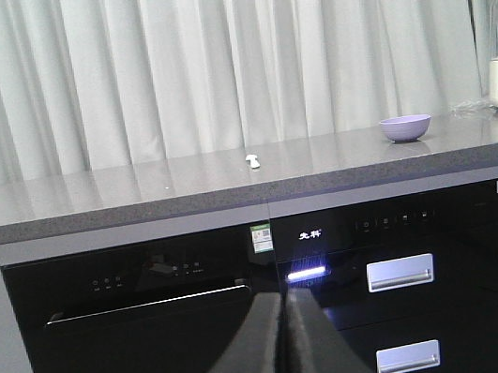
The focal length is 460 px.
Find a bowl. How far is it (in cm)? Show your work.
Pixel: (404, 128)
Edges: (383, 131), (427, 126)
Apparent size = √((427 − 383)² + (131 − 126)²) = 44 px
Physical size ≈ 11.7 cm
Distance from the camera = focal length × physical size ÷ apparent size = 460 × 11.7 ÷ 44 = 122.3 cm
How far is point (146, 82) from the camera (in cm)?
153.8
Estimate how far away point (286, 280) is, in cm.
107.8
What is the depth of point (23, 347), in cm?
102.8
